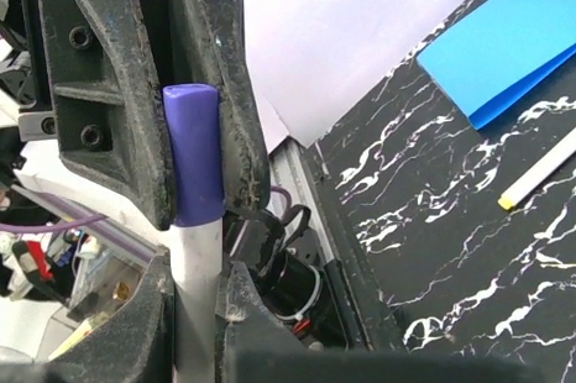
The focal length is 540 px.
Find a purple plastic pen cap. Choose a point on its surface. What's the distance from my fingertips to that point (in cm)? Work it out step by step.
Where the fingertips would meet: at (202, 271), depth ≈ 14.9 cm
Purple plastic pen cap: at (197, 153), depth ≈ 11.3 cm
Ahead = object depth - fingertip depth = 11.3 - 14.9 = -3.6 cm
Right of the fingertips ≈ 0.1 cm
Down from the fingertips ≈ -2.9 cm
Distance = sqrt(ahead^2 + right^2 + down^2) = sqrt((-3.6)^2 + 0.1^2 + (-2.9)^2) = 4.6 cm
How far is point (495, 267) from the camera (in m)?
0.42
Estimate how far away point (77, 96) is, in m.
0.15
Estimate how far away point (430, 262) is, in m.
0.48
